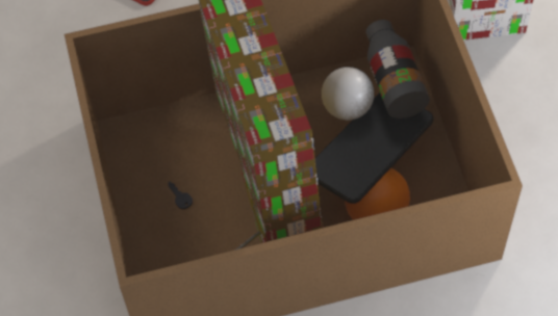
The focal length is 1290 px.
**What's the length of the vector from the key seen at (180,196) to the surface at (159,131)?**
9 cm

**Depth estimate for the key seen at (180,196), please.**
145 cm

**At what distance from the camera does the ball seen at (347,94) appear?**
138 cm

